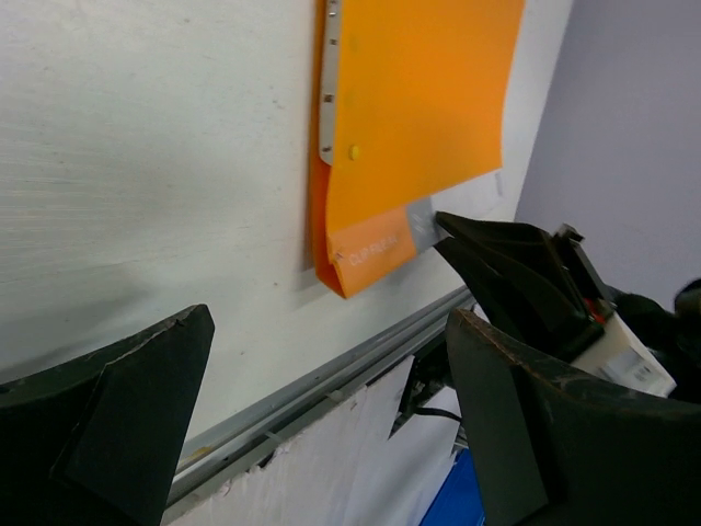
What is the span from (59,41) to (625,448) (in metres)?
0.150

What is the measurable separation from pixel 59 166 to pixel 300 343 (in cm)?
16.4

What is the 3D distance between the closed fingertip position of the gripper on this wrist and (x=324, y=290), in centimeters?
11.1

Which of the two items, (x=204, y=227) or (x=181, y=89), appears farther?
(x=204, y=227)

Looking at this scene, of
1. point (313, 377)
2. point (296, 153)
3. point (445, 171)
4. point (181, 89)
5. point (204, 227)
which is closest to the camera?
point (181, 89)

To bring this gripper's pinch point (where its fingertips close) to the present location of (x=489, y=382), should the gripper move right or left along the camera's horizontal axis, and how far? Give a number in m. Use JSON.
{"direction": "right", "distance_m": 0.041}

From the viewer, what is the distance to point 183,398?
126mm

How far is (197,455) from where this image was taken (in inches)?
9.23

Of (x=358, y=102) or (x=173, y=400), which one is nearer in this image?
(x=173, y=400)

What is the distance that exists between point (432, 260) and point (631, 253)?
427 millimetres

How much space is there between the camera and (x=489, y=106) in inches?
15.62

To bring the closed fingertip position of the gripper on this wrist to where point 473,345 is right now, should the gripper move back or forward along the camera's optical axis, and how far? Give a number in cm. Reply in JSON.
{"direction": "back", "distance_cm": 3.2}

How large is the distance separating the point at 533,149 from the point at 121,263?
686mm

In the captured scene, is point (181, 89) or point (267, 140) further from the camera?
point (267, 140)

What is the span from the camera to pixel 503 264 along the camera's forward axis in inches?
11.41

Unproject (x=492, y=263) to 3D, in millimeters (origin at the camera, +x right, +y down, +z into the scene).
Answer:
(103, -2, 295)

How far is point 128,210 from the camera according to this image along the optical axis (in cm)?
14.2

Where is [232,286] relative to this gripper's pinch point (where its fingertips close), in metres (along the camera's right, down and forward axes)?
(-0.044, -0.008, 0.045)

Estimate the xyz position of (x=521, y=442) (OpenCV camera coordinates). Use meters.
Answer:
(0.036, 0.035, 0.086)

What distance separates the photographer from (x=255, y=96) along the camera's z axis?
0.172 metres

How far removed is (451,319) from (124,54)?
130 mm

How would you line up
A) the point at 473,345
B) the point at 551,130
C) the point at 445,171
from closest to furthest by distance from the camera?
1. the point at 473,345
2. the point at 445,171
3. the point at 551,130

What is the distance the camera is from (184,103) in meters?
0.147

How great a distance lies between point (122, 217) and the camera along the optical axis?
0.461ft

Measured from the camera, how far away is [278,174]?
19.7cm

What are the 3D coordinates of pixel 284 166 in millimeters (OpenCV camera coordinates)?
(-27, -47, 198)

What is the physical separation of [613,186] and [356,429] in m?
0.544
